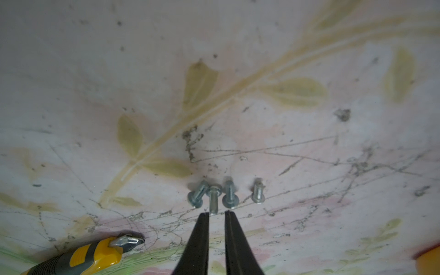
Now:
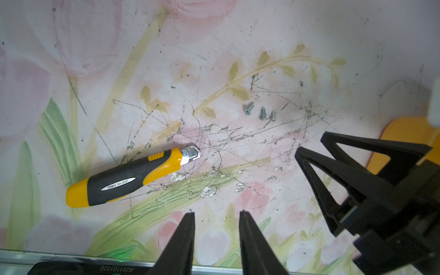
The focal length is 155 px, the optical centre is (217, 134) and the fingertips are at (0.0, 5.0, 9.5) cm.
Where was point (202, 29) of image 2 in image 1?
out of view
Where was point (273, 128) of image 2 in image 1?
[265, 201]
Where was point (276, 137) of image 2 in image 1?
[274, 208]
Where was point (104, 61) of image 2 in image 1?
out of view
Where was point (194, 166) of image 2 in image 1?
[145, 244]
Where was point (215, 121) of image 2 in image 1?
[145, 208]
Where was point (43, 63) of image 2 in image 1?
out of view
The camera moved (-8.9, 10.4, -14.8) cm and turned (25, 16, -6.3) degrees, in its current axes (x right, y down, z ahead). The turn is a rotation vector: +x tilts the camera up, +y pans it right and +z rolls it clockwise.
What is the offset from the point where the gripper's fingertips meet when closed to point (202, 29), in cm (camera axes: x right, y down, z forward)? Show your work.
Same point in image 1: out of view, so can't triangulate
Depth by eye ~ 18.7 cm
Right of the camera ~ -1.7 cm
Down from the camera ~ -11.9 cm
From the fingertips = (right, down, depth) - fingertips = (-1.7, -11.9, 18.7) - (0.0, 5.0, 9.5) = (-1.7, -16.9, 9.2) cm
Between the fingers? no
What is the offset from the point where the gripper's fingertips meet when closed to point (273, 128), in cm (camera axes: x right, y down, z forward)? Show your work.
Same point in image 1: (265, 201)
Lens distortion: small
With the camera's turn undone = (265, 201) rotated by (-25, -16, 6.3) degrees = (214, 306)
Parallax in y = 306 - 128 = 178 px
Pixels from centre = 306 - 134 = 172 px
Depth = (focal length * move down - pixels from centre * move ahead) / parallax = (155 * 10.4 - 172 * (-14.8)) / 178 = (1612 - (-2545.6)) / 178 = 4157.6 / 178 = 23.4 cm
Right of the camera = (x - centre x) * depth / focal length = (273 - 217) * 23.4 / 155 = 8.5 cm
Down from the camera = (y - centre y) * depth / focal length = (128 - 134) * 23.4 / 155 = -0.9 cm
From the fingertips = (right, down, depth) - fingertips = (8.5, -0.9, 23.4) - (0.0, 5.0, 9.5) = (8.5, -5.9, 13.9) cm
Between the fingers? no
